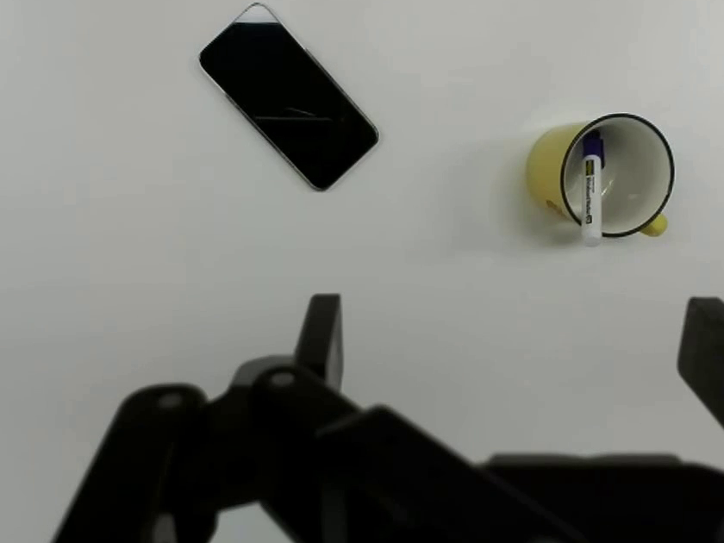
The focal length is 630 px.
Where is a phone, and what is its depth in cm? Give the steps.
Location: (257, 62)
Endpoints: (226, 28), (351, 167)
Size in the image = sqrt((351 - 226)^2 + (167 - 28)^2) = 187 px
True size ≈ 14.9 cm
Depth = focal length * true size / size in the image = 630 * 14.9 / 187 = 50.2 cm
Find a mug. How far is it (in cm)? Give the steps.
Location: (639, 170)
Endpoints: (527, 175), (674, 175)
Size in the image = 674 - 527 = 147 px
True size ≈ 11.7 cm
Depth = focal length * true size / size in the image = 630 * 11.7 / 147 = 50.1 cm
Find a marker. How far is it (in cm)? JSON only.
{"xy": [597, 152], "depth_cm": 53.1}
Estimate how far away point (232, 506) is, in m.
0.116
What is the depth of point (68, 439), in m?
0.547
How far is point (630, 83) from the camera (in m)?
0.571
